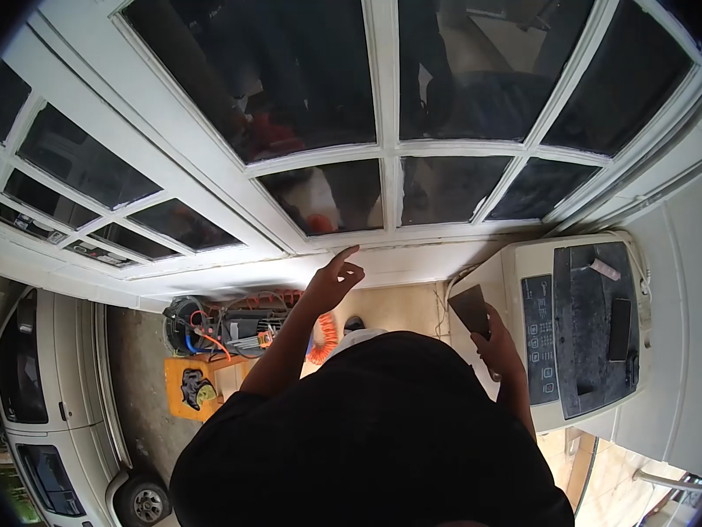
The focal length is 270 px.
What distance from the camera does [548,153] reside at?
1.095 ft

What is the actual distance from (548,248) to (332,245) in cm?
57.8

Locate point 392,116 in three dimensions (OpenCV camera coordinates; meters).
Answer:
(0.050, -0.180, 0.294)

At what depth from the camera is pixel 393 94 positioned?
0.256 metres

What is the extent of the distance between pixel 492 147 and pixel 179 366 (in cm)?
127.1

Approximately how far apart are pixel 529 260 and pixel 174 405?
1.416 metres

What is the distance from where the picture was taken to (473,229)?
0.686 m

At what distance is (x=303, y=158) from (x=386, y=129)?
13.0cm

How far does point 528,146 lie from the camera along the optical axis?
1.069 feet

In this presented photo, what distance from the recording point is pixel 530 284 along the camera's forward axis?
0.544 metres

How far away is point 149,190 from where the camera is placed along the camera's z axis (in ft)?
1.254

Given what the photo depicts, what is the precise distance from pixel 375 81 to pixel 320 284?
13.42 inches

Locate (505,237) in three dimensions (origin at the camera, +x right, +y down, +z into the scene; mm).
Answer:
(455, -82, 707)

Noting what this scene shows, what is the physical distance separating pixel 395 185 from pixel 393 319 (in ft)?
3.299

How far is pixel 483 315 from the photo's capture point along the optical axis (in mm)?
476

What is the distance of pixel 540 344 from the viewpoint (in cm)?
50.3

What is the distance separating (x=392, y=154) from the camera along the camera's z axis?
37.0 centimetres

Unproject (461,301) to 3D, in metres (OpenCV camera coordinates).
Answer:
(0.217, 0.074, 0.499)
